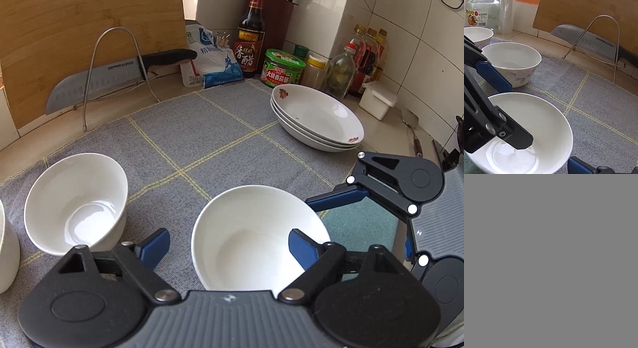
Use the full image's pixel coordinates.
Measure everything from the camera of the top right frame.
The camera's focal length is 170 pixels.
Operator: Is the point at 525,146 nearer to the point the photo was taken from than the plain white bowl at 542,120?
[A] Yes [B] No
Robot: A
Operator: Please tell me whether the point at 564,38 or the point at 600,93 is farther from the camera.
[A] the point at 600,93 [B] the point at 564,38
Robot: B
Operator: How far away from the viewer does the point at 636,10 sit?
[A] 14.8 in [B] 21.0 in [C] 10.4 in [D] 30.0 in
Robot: A
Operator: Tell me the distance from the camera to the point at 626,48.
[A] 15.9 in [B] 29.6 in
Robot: A
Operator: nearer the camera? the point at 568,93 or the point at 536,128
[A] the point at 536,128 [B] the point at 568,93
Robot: A
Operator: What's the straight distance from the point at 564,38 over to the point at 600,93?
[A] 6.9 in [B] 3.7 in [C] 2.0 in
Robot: A
